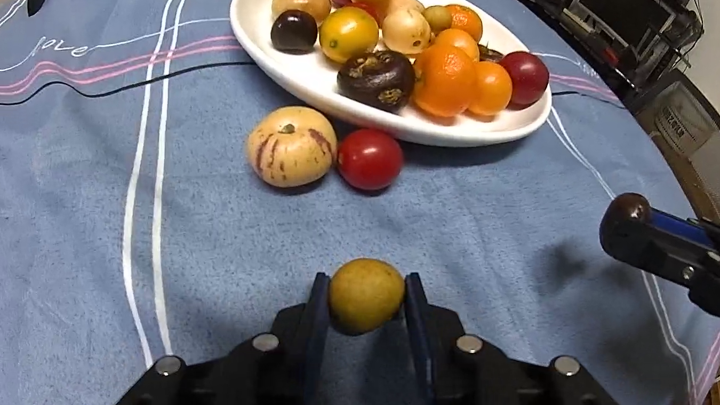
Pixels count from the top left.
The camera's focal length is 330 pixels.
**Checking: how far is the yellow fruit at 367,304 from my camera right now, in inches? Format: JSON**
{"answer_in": 4.3}

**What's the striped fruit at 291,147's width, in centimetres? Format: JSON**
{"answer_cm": 4.1}

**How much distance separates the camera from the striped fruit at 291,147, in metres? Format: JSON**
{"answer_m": 0.135}

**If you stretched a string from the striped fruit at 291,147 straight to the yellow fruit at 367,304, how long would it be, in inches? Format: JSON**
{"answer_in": 2.8}

